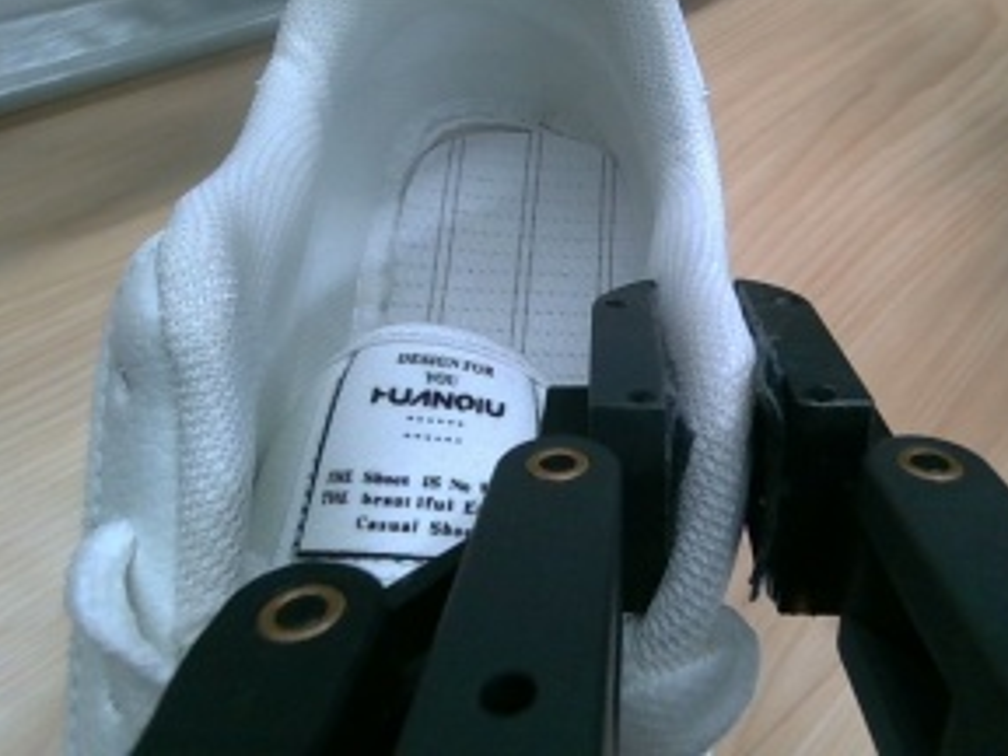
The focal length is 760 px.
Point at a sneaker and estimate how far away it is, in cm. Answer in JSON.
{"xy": [467, 173], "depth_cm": 16.7}
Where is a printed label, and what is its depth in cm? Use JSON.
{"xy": [435, 404], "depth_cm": 10.0}
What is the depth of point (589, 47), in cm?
13.7
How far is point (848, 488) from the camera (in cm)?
8.0
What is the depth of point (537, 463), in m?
0.075
